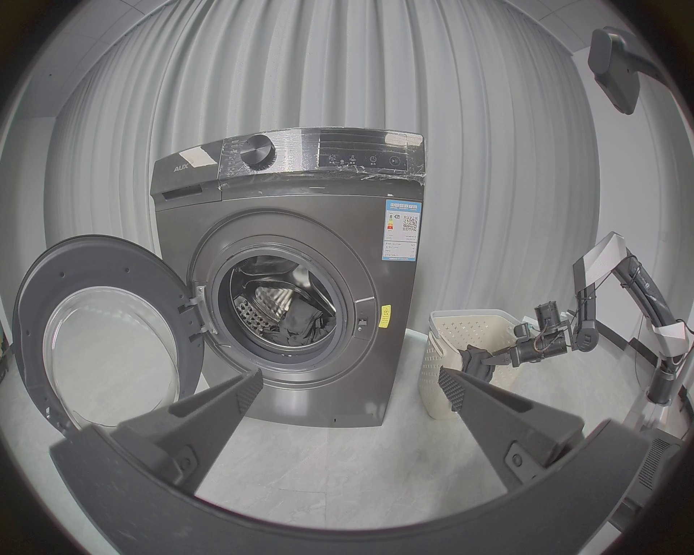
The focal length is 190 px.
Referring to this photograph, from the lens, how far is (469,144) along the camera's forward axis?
2.331ft

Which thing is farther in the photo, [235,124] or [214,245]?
[235,124]

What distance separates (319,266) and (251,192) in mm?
190

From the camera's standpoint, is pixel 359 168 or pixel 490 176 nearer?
pixel 359 168

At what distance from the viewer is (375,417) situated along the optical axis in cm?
52.1

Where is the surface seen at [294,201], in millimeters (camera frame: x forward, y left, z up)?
(310, 91, 132)

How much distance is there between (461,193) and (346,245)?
83.2 cm

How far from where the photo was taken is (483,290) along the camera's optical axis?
991mm

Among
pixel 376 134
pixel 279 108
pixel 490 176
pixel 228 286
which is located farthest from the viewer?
pixel 490 176

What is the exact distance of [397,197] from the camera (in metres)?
0.309

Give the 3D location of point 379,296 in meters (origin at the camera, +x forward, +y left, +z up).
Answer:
(0.374, -0.066, -0.040)

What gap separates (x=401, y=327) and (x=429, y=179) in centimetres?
79.4

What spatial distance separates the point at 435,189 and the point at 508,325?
0.709 metres

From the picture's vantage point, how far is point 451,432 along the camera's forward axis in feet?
1.643

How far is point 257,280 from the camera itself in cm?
68.9

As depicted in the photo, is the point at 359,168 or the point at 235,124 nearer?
the point at 359,168

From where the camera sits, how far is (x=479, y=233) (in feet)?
2.812

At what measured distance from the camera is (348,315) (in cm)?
39.7

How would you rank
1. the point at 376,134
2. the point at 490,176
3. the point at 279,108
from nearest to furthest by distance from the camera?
the point at 376,134 < the point at 279,108 < the point at 490,176

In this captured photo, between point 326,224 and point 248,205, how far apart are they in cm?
15.2

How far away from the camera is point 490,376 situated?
0.414 m

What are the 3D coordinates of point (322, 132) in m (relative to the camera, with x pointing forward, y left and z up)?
(0.275, 0.042, 0.251)

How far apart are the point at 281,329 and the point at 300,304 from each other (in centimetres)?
10.4
